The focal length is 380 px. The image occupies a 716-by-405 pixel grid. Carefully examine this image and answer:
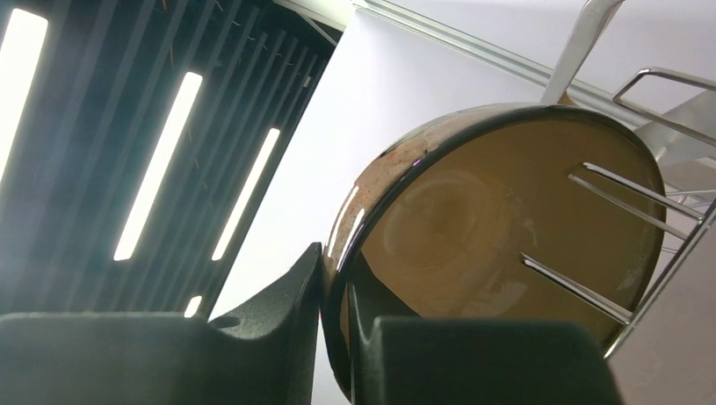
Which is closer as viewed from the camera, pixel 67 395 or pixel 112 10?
pixel 67 395

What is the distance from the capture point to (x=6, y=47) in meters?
1.246

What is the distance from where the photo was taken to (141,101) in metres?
1.793

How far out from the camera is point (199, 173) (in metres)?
2.355

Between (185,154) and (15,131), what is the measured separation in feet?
2.688

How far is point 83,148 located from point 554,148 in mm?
2048

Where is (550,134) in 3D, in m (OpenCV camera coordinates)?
(0.070, -0.025, 0.138)

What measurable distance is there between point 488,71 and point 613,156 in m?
0.740

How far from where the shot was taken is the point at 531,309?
17.9 centimetres

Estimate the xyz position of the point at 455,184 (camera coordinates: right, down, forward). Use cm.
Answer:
(4.3, -0.8, 16.7)

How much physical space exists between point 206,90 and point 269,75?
44.6cm

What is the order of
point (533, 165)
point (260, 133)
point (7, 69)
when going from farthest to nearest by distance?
point (260, 133) → point (7, 69) → point (533, 165)

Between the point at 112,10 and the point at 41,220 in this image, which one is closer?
the point at 112,10

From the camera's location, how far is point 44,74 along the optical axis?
1.425m

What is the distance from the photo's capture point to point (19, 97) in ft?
4.389

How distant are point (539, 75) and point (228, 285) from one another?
3.082ft

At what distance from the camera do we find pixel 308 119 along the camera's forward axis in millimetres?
963

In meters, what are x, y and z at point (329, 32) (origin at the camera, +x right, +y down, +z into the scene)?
(-0.174, -1.012, 2.238)

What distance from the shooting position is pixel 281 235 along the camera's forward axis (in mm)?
1009

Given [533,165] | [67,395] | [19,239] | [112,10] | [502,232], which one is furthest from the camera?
[19,239]

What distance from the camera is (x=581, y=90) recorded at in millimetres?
747

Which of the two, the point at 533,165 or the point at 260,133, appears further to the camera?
the point at 260,133

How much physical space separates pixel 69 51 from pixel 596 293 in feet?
6.227
